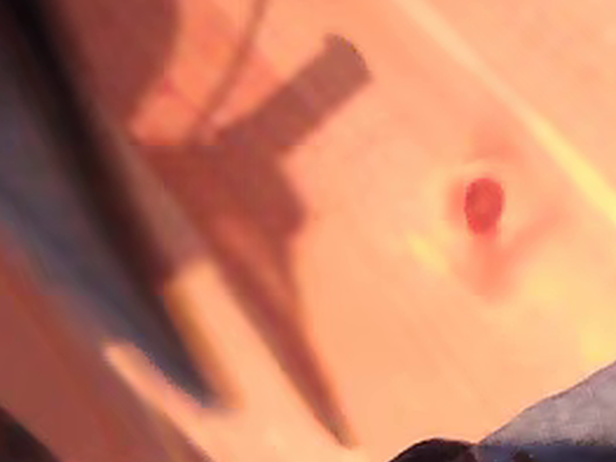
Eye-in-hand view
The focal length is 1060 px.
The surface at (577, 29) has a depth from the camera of 292 mm.
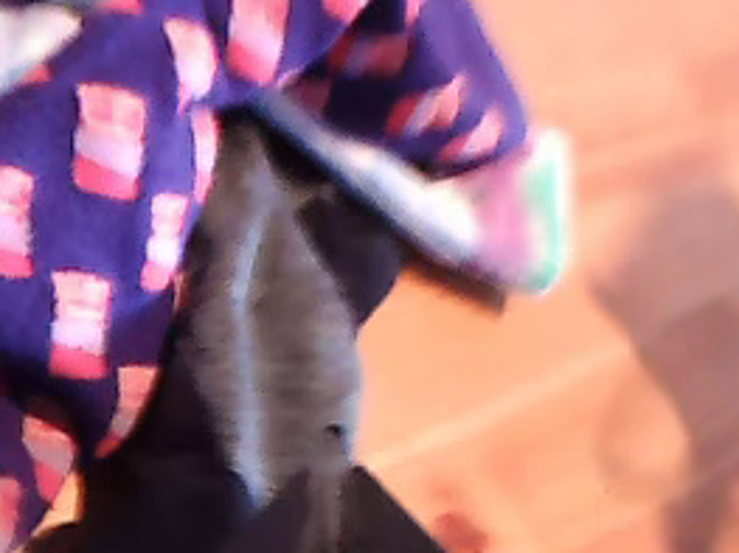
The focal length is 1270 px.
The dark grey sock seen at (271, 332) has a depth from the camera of 300 mm.
